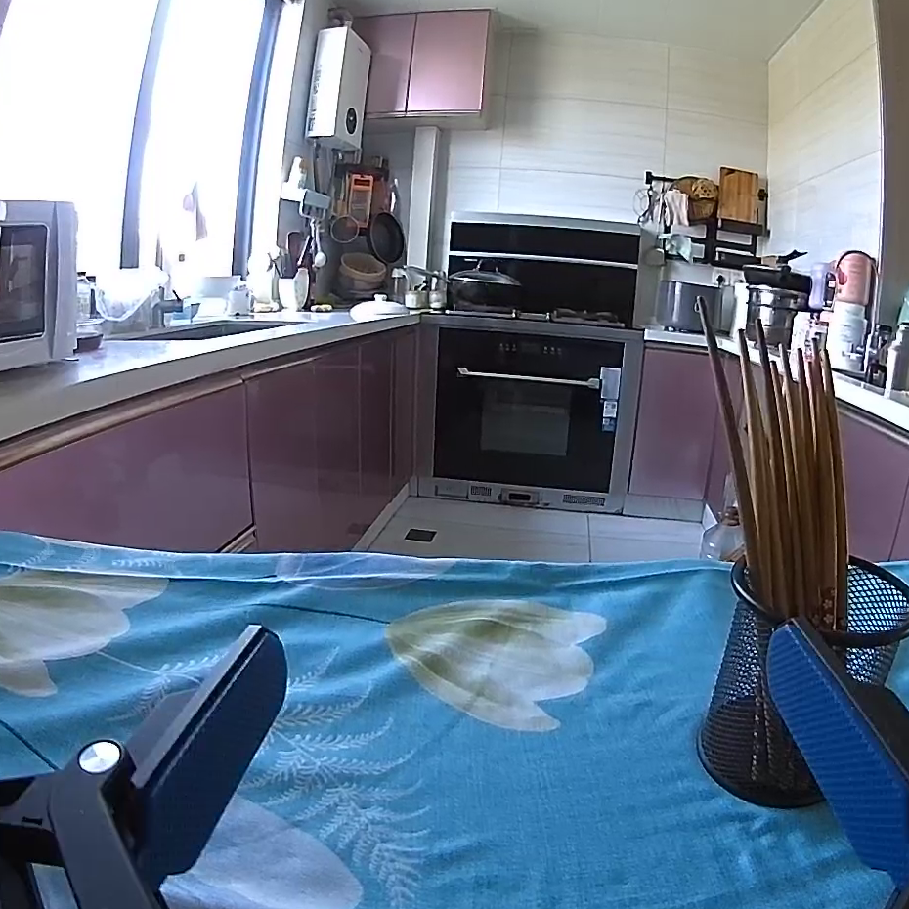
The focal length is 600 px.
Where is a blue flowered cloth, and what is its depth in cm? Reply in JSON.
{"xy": [478, 870], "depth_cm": 19.2}
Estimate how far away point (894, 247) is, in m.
1.530
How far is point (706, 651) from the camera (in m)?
0.349
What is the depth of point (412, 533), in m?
2.237
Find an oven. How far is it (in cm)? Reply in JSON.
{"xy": [532, 403], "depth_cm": 245.5}
